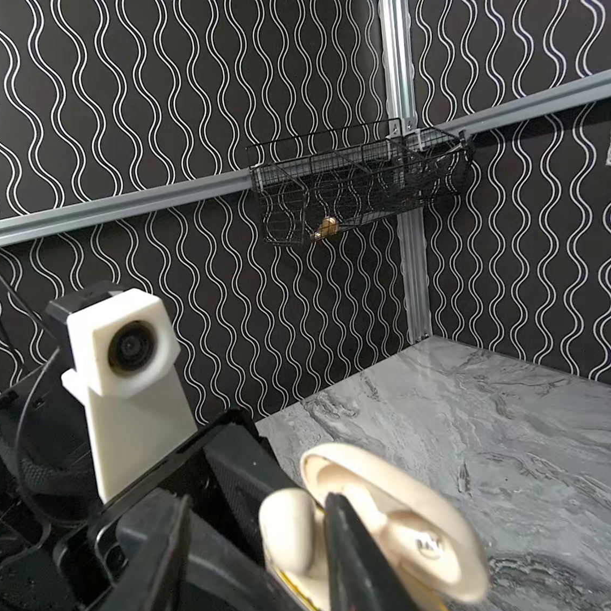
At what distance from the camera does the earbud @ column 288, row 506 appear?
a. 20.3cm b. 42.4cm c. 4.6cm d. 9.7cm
d
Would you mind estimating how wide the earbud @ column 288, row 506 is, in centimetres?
1.5cm
